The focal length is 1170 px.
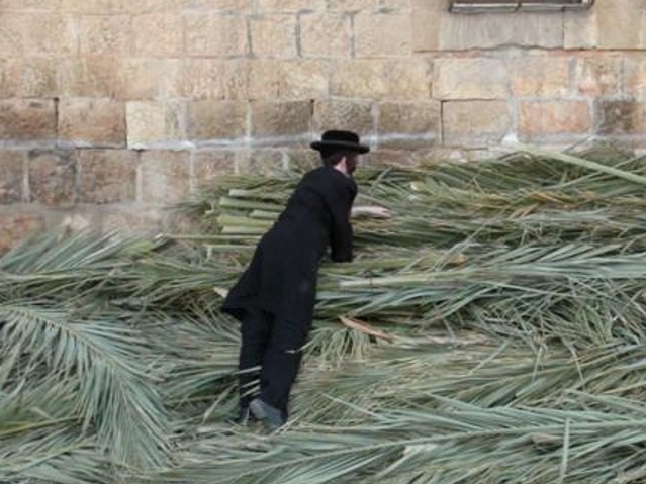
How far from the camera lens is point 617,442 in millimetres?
4636

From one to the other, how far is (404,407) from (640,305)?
1.22m

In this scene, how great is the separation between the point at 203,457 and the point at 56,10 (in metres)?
3.53

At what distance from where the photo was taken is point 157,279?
6.27 meters

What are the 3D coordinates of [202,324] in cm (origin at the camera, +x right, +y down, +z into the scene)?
(-63, 43, 616)

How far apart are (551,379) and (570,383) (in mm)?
85

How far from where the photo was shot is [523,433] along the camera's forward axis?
4.71 meters

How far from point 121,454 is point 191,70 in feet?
9.83

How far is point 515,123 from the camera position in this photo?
7.30m

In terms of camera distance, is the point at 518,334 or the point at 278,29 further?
the point at 278,29

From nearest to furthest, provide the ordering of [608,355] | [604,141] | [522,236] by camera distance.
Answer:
[608,355] → [522,236] → [604,141]

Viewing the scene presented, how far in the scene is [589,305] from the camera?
17.7ft

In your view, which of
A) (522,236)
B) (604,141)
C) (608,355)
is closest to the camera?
(608,355)

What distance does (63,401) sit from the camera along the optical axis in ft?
17.9

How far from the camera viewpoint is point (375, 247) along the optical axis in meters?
6.33

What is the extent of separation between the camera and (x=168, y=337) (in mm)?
6027

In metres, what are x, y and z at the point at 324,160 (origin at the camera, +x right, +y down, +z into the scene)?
(0.01, -0.43, 6.11)

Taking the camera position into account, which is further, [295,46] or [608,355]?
[295,46]

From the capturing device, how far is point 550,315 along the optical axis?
215 inches

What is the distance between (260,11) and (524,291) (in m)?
2.81

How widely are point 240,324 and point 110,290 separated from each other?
2.65ft

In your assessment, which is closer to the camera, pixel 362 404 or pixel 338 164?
pixel 362 404

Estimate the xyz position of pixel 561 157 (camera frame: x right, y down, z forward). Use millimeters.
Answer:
(1370, -488, 6633)
